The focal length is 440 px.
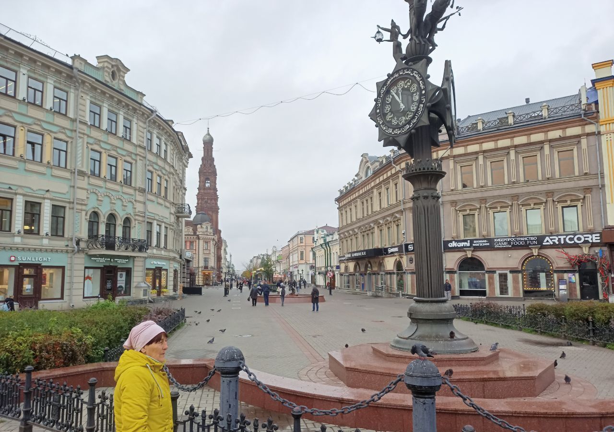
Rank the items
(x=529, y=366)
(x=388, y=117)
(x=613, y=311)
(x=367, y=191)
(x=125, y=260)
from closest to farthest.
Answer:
1. (x=529, y=366)
2. (x=388, y=117)
3. (x=613, y=311)
4. (x=125, y=260)
5. (x=367, y=191)

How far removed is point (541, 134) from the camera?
3184 centimetres

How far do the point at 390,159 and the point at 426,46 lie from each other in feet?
111

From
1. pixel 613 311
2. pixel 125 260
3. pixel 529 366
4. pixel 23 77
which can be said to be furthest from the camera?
pixel 125 260

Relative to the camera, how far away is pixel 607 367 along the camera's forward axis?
10.1 m

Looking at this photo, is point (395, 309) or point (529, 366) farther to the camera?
point (395, 309)

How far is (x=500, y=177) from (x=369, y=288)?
20.4 m

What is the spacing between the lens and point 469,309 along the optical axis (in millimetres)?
21141

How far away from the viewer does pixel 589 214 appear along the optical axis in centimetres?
2992

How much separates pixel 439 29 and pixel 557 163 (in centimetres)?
2675

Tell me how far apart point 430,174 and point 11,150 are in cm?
2374

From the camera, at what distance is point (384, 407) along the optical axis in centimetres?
600

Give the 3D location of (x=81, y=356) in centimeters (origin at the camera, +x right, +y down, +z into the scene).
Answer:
(-452, 281, 877)

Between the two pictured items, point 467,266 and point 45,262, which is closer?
point 45,262

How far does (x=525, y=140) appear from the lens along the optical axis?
32500mm

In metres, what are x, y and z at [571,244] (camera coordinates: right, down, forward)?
(18.27, 1.94, 30.23)

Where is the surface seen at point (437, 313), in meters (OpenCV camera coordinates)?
(2.44, 1.83, 8.20)

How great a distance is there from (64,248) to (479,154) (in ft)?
98.3

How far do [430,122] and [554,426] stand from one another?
600 centimetres

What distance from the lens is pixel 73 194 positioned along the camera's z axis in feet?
87.3

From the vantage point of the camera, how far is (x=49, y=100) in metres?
25.5

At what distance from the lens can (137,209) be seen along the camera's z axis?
3256 cm
